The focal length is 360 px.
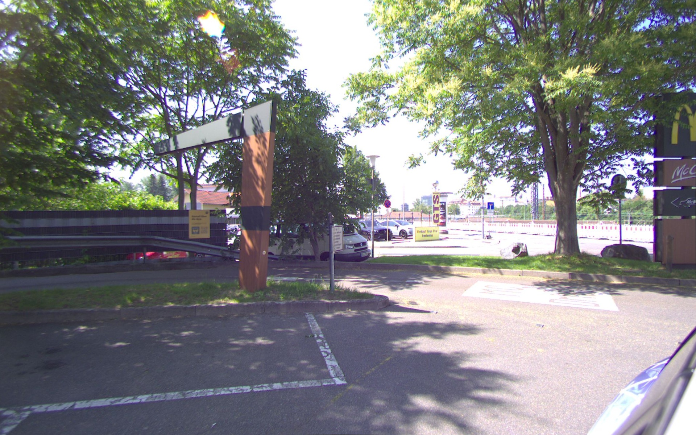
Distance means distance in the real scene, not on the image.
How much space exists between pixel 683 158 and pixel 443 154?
7344mm

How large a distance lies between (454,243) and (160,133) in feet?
66.1

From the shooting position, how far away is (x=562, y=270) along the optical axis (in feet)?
28.2

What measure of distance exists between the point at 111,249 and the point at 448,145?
12.2m

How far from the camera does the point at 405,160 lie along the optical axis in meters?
14.6

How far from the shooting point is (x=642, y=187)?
1025cm

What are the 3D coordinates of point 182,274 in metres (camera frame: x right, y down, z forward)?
(-4.05, 1.48, 9.03)

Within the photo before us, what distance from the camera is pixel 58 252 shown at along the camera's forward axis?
9.38 meters

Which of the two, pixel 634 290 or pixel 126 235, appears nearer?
pixel 634 290

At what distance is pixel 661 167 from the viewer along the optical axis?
9183 millimetres

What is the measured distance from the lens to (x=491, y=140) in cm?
1161

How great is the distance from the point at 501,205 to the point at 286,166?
23.5 m

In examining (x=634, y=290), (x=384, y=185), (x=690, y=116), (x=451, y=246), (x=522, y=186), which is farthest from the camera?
(x=384, y=185)

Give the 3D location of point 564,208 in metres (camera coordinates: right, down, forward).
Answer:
(6.24, -0.13, 10.13)

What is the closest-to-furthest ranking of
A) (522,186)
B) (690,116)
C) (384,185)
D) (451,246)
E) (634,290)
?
(634,290)
(690,116)
(522,186)
(451,246)
(384,185)

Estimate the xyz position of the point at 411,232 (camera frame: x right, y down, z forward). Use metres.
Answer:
(5.80, 1.57, 30.64)

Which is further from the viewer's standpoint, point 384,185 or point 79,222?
point 384,185

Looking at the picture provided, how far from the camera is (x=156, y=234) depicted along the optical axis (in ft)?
34.9

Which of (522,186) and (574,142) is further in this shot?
(522,186)

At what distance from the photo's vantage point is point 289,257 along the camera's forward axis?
11.2 metres

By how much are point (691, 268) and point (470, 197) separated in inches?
269

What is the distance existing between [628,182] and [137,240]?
13.9 metres

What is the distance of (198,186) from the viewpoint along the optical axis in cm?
1515
